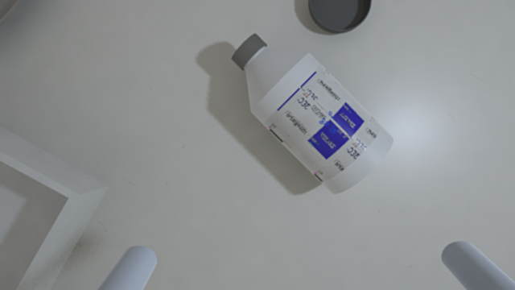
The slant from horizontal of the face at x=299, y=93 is 3 deg.
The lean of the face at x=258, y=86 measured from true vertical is 36 deg.
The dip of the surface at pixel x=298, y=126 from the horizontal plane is 33 deg.
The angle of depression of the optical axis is 87 deg.
